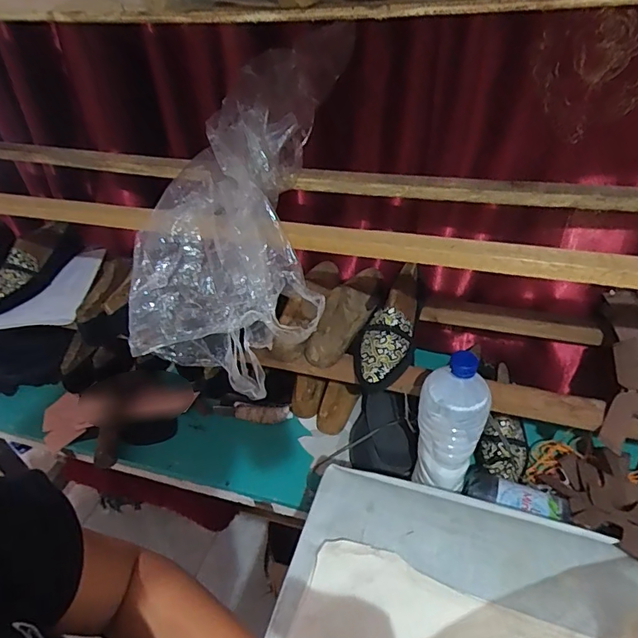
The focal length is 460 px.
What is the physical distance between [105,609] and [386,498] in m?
0.38

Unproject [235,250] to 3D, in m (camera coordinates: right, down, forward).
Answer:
(-0.090, -0.073, 0.494)

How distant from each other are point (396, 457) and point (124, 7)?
0.69 meters

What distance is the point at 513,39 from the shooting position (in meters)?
0.61

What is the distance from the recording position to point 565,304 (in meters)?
0.74

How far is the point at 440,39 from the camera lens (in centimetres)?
63.7

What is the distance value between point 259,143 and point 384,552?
517 mm

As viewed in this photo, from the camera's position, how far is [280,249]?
48.6 centimetres

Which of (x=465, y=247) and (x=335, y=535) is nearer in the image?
(x=465, y=247)

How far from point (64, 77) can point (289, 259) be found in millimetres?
831

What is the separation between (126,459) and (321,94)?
67.5 centimetres

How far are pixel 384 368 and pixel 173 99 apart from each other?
689 millimetres

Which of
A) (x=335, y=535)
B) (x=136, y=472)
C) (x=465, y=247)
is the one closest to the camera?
(x=465, y=247)

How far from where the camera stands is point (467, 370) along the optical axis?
55.1 cm

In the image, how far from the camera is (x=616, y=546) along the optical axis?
547 millimetres

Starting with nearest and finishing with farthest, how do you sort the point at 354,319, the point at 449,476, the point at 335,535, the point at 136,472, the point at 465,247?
the point at 465,247 < the point at 335,535 < the point at 449,476 < the point at 354,319 < the point at 136,472

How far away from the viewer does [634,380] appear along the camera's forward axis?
0.63 m

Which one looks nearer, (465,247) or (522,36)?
(465,247)

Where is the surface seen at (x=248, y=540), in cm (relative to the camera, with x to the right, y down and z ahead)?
(-20.5, 64.1, 134.3)

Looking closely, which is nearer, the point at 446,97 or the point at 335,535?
the point at 335,535

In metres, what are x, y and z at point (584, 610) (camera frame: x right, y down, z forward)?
(0.288, 0.316, 0.502)

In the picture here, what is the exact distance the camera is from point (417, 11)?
13.63 inches

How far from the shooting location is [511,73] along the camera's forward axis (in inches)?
25.04
